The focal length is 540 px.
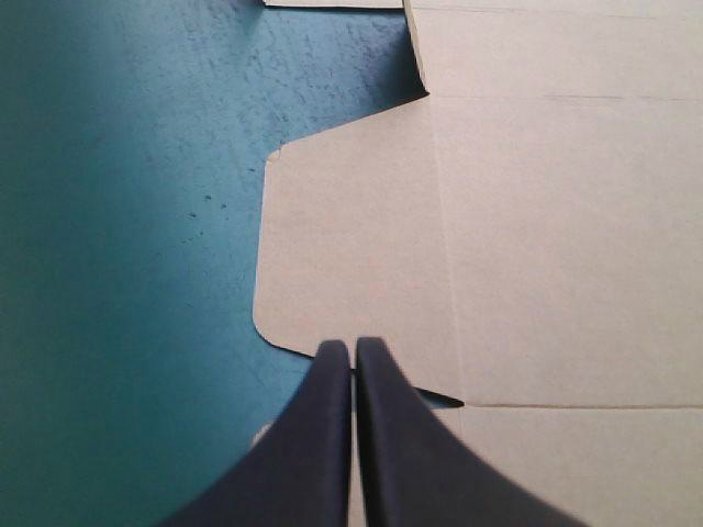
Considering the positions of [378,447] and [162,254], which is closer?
[378,447]

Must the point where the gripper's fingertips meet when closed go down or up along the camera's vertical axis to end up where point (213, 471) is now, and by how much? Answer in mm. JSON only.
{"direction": "down", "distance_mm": 68}

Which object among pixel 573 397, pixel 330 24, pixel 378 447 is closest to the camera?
pixel 378 447

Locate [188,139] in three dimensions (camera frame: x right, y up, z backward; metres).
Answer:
(-0.095, 0.058, -0.326)

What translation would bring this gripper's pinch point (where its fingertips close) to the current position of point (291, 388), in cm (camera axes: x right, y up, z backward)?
(-2.7, -3.9, -13.2)

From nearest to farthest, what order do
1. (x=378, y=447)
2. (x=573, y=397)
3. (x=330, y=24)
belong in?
(x=378, y=447)
(x=573, y=397)
(x=330, y=24)

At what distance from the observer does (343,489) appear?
0.07 m

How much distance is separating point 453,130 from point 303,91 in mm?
99

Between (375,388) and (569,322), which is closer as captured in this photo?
(375,388)

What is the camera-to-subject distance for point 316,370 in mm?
100

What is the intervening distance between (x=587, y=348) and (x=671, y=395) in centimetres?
4.2

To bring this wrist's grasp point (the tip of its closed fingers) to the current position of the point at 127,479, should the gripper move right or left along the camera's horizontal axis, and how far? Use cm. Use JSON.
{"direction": "left", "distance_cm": 9.3}

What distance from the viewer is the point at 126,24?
1.231ft

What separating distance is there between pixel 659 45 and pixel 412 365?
314 millimetres

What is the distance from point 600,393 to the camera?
0.26 m

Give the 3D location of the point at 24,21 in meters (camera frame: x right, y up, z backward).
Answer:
(-0.217, 0.145, -0.370)

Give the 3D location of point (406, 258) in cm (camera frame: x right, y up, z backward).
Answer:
(3.2, -1.2, -29.2)

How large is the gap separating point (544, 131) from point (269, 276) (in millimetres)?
199

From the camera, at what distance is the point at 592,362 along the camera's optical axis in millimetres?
268

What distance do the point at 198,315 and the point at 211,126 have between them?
125mm

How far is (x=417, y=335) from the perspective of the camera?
0.883 feet

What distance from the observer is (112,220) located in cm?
29.4

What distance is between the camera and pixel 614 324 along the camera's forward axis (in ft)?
0.92

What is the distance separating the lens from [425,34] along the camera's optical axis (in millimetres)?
390

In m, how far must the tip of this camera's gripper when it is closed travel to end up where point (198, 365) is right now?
0.15

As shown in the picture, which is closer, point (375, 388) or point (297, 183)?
point (375, 388)

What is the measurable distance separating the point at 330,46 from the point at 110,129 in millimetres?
155
